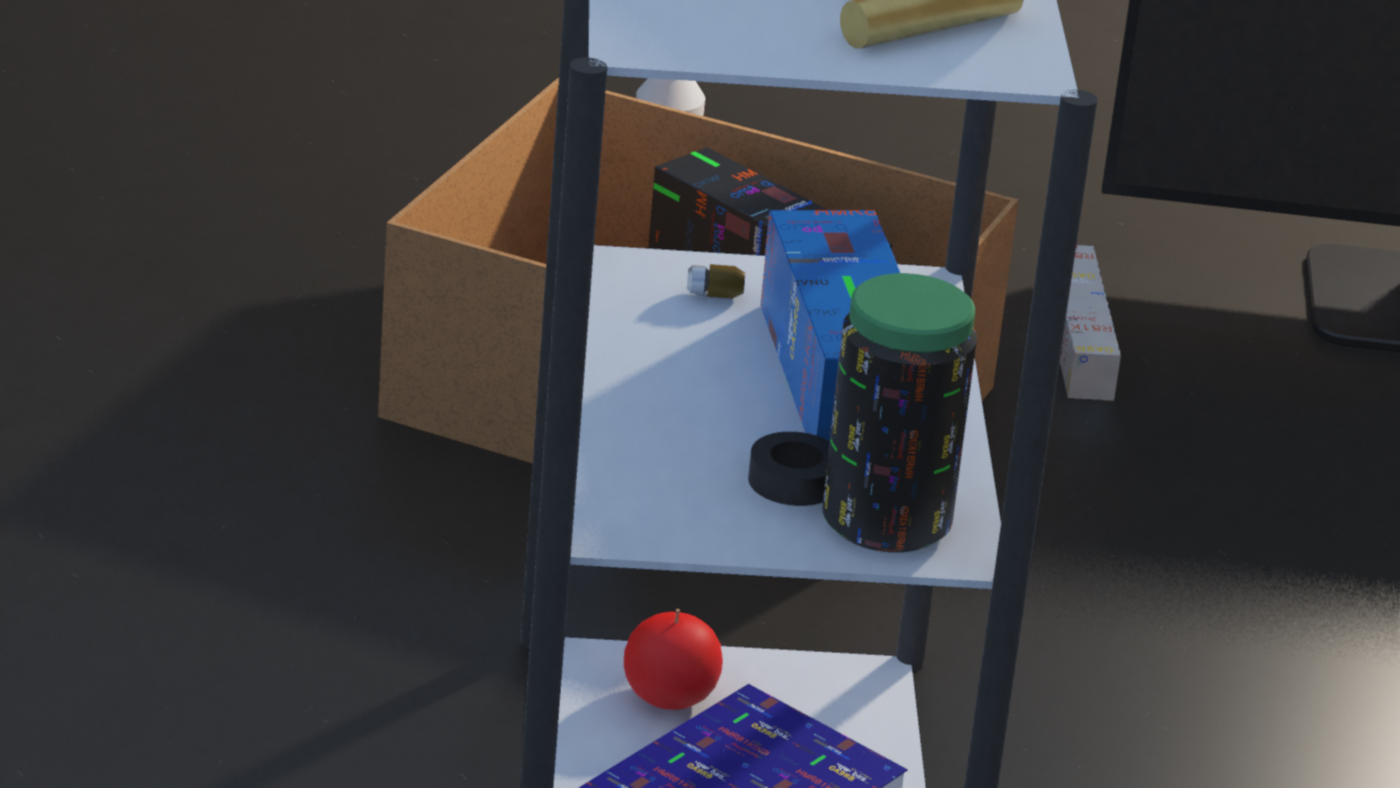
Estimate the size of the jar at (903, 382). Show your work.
Physical size ≈ 16.4 cm
Endpoints: (885, 551), (916, 274)
Size in pixels = √((916 − 885)² + (551 − 274)²) = 279 px
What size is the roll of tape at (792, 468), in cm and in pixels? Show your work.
Physical size ≈ 4.6 cm
Endpoints: (749, 463), (825, 472)
Size in pixels = √((825 − 749)² + (472 − 463)²) = 77 px
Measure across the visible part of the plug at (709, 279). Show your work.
Physical size ≈ 3.8 cm
Endpoints: (687, 278), (744, 283)
Size in pixels = √((744 − 687)² + (283 − 278)²) = 57 px
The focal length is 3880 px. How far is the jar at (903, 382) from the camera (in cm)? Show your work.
Distance = focal length × physical size / size in pixels = 3880 × 16.4 / 279 = 228.1 cm
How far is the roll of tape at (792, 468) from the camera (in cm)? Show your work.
Distance = focal length × physical size / size in pixels = 3880 × 4.6 / 77 = 231.8 cm
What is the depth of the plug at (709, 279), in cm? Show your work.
Distance = focal length × physical size / size in pixels = 3880 × 3.8 / 57 = 258.7 cm
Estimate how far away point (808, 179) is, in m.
3.104
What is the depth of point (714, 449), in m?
2.376
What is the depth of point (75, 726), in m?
2.619
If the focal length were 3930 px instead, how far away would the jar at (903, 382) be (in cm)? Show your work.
Distance = focal length × physical size / size in pixels = 3930 × 16.4 / 279 = 231.0 cm
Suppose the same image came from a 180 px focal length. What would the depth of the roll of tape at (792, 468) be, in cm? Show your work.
Distance = focal length × physical size / size in pixels = 180 × 4.6 / 77 = 10.8 cm
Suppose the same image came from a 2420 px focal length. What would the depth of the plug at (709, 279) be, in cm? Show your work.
Distance = focal length × physical size / size in pixels = 2420 × 3.8 / 57 = 161.3 cm
